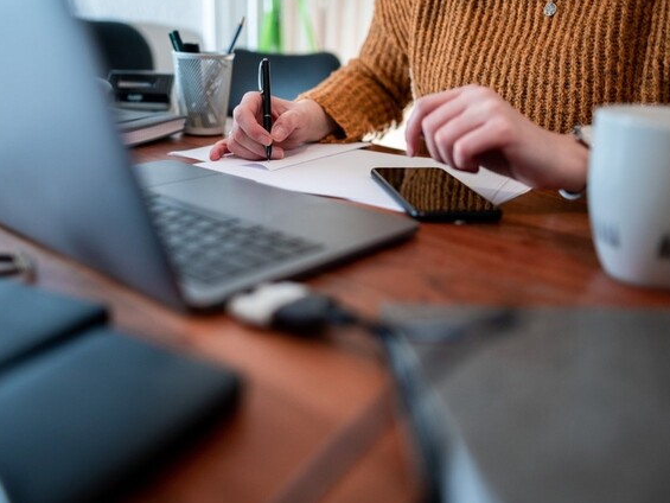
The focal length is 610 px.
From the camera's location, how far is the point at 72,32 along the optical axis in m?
0.27

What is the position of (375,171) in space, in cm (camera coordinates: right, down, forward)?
(5, -9, 72)

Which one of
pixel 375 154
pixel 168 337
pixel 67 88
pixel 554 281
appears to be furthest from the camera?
pixel 375 154

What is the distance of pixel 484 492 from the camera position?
0.22 m

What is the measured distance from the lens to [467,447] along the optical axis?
0.80ft

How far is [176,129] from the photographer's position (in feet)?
3.15

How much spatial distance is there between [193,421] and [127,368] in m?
0.05

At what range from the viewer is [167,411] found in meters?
0.25

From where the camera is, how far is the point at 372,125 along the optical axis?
109 centimetres

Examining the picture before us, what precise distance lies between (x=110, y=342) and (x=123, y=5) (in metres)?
2.08

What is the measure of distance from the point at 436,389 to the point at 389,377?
1.3 inches

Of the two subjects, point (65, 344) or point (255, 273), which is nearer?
point (65, 344)

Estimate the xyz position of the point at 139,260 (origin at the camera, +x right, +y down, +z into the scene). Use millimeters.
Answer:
(-109, 5, 330)

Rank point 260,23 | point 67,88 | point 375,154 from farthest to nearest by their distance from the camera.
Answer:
point 260,23 → point 375,154 → point 67,88

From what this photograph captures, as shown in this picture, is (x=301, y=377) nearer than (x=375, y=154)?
Yes

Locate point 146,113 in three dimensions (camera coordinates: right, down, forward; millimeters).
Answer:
(-317, -232, 999)

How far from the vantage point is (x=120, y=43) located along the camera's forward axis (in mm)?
1776

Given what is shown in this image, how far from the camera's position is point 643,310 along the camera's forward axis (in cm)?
41

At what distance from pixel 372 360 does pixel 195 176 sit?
0.40 m

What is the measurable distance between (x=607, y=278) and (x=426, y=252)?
0.43 feet

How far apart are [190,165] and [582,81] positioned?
582 millimetres

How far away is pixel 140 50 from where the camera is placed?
1.79 meters

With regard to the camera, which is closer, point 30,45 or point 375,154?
point 30,45
